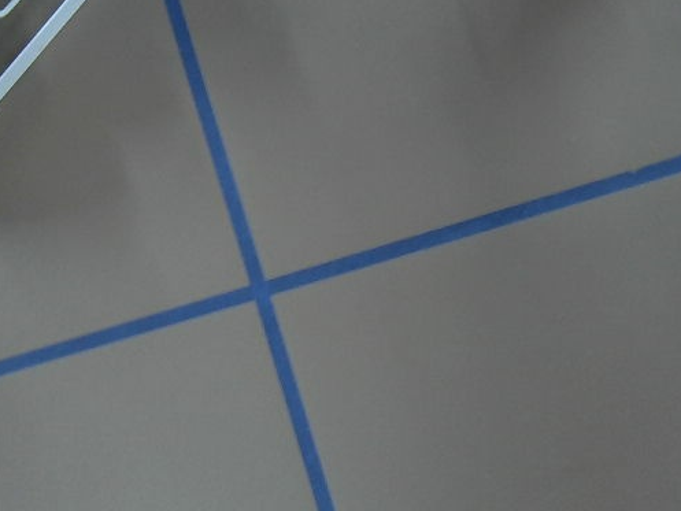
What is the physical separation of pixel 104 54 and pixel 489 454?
34.6cm

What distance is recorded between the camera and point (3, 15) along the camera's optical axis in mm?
404

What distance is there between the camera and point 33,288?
1.319ft

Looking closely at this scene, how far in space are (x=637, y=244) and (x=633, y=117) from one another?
0.076 meters

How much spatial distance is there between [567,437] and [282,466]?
0.558ft

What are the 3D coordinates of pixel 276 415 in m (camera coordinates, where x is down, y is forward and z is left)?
(0.098, 0.393, 0.039)

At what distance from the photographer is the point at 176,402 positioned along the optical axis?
0.396 meters

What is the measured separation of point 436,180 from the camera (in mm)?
390

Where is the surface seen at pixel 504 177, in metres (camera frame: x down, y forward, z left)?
(-0.047, 0.388, -0.099)

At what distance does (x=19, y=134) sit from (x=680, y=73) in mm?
413

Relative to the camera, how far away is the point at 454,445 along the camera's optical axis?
0.387m

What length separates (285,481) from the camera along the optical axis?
1.285ft

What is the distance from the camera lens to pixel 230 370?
395mm

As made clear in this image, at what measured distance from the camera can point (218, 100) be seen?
0.398 meters

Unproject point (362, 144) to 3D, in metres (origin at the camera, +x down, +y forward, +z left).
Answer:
(-0.069, 0.393, -0.014)

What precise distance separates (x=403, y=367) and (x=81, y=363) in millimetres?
201

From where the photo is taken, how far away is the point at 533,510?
0.384 metres

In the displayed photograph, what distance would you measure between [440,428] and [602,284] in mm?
129
